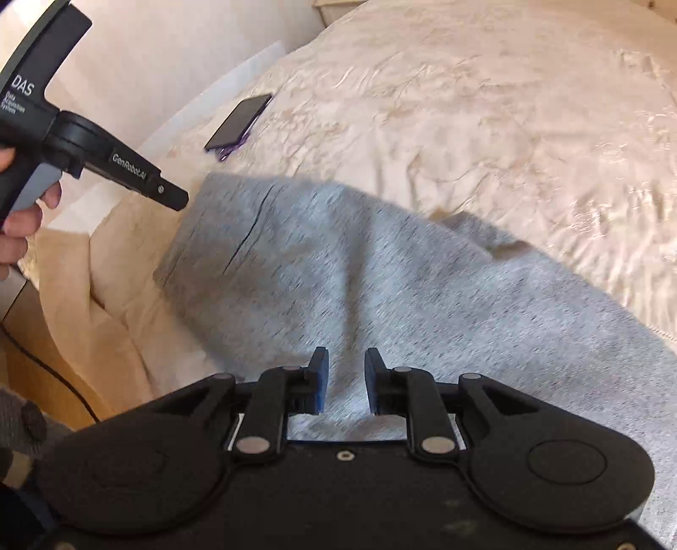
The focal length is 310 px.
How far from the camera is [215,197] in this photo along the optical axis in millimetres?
326

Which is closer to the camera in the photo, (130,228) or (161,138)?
(130,228)

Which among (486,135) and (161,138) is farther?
(161,138)

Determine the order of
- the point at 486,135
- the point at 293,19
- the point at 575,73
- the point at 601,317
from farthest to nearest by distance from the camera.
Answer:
the point at 293,19
the point at 575,73
the point at 486,135
the point at 601,317

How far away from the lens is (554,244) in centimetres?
24.9

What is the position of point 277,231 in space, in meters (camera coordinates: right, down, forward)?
(-0.067, -0.046, 0.295)

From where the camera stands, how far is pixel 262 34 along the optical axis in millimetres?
1125

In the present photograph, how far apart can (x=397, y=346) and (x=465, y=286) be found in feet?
0.233

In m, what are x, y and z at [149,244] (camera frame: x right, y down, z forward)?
(-0.275, -0.048, 0.375)

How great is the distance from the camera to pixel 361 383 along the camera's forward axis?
0.755 ft

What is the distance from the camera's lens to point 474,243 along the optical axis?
0.781ft

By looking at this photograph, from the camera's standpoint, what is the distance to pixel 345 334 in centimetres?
25.1

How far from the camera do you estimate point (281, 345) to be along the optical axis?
0.257m

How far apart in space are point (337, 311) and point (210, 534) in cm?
22.7

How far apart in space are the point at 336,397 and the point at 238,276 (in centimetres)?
14.7

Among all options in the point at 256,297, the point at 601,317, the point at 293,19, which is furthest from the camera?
the point at 293,19

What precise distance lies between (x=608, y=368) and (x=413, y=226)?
0.676ft

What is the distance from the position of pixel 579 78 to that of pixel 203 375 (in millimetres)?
722

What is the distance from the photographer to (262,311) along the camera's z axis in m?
0.274

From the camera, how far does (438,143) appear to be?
33.7 cm

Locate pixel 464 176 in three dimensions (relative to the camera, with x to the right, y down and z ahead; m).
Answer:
(0.122, -0.108, 0.304)

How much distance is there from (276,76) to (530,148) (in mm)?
516

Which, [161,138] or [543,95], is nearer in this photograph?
[543,95]
